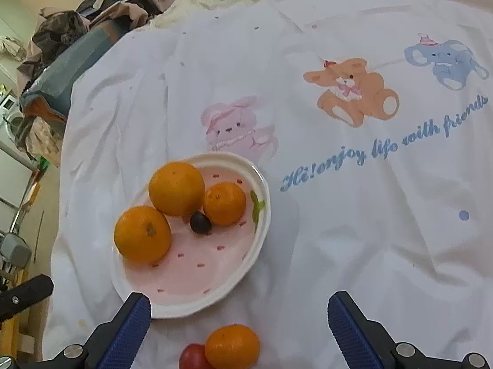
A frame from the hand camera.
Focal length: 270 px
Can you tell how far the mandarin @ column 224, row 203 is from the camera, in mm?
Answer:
About 265 millimeters.
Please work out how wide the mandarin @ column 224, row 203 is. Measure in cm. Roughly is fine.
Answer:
About 4 centimeters.
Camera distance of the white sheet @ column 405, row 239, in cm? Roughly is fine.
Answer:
About 19 centimeters.
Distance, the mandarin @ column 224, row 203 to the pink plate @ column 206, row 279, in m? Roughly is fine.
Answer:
About 0.08 meters.
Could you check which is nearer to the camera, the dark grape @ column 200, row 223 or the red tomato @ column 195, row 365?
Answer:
The red tomato.
